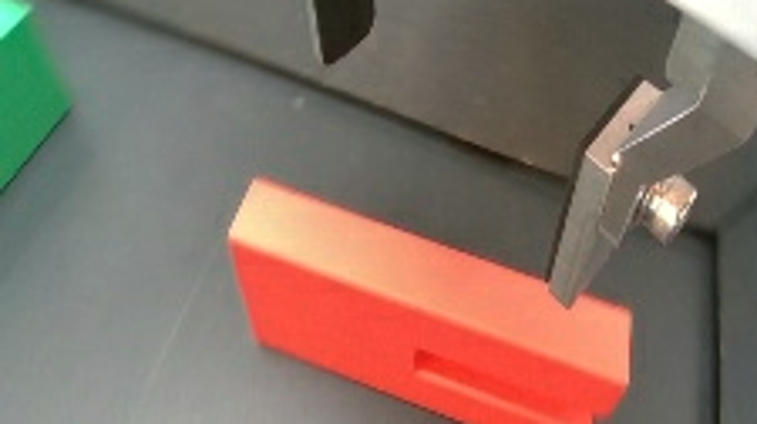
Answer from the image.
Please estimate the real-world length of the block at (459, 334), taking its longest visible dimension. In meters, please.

approx. 0.149 meters

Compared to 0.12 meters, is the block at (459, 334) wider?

no

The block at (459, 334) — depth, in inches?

approx. 7.5 inches

